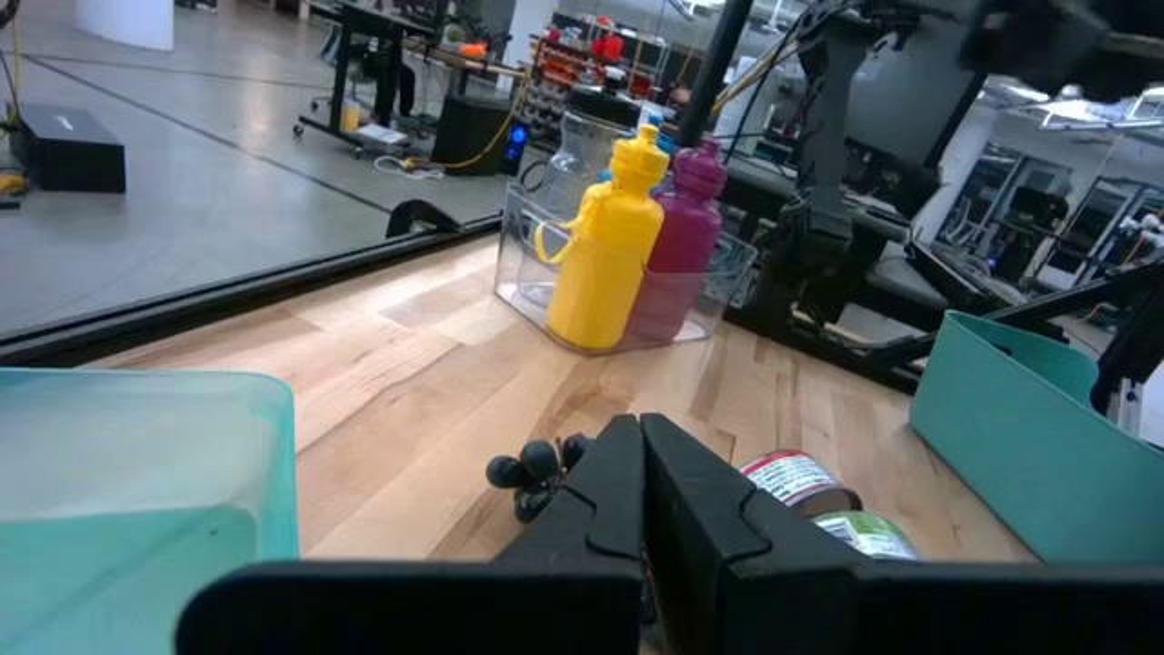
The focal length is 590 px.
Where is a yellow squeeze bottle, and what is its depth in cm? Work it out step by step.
Pixel: (604, 255)
Endpoints: (570, 342), (647, 126)
Apparent span = sqrt((647 - 570)^2 + (342 - 126)^2) = 229 px
Real span ≈ 19.4 cm
Distance from the camera = focal length * real span / apparent span = 590 * 19.4 / 229 = 50.0 cm
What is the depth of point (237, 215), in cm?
254.4
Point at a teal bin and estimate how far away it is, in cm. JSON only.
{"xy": [1064, 473], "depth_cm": 42.4}
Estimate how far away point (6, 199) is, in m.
2.11
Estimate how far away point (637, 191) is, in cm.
48.9
